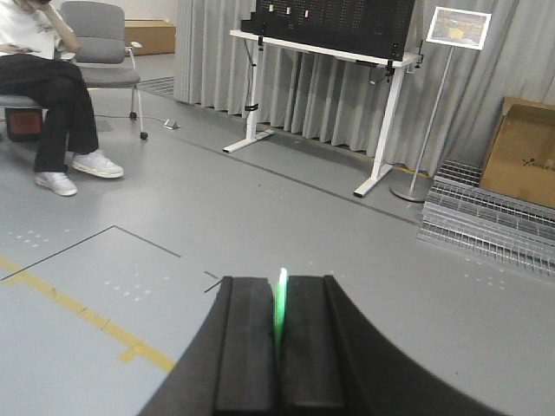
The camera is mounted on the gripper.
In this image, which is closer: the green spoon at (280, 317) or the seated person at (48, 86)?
green spoon
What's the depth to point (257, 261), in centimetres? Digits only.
192.1
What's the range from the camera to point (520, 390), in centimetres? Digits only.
144.4
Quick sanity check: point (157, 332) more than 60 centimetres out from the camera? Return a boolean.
True
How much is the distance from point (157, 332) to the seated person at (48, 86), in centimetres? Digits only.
145.6
